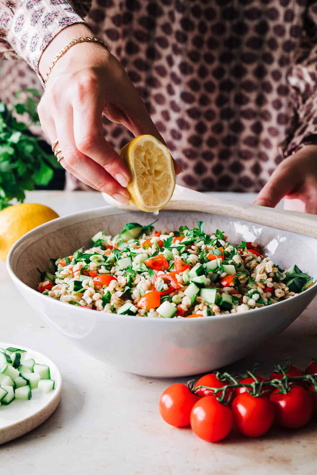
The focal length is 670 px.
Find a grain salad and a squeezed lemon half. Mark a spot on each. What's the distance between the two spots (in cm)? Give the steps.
Grain salad: at (169, 274), depth ≈ 54.6 cm
Squeezed lemon half: at (149, 172), depth ≈ 59.5 cm
Offset across the image ≈ 9.0 cm
Depth offset = 59.5 - 54.6 = 4.9 cm
Total distance = √(offset across the image² + depth offset²) = √(9.0² + 4.9²) = 10.2 cm
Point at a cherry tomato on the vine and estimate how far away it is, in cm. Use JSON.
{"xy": [211, 419], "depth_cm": 46.2}
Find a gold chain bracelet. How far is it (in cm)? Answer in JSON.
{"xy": [69, 47], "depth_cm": 58.3}
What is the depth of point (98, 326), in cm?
48.2
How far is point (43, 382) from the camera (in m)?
0.507
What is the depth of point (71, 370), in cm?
55.8
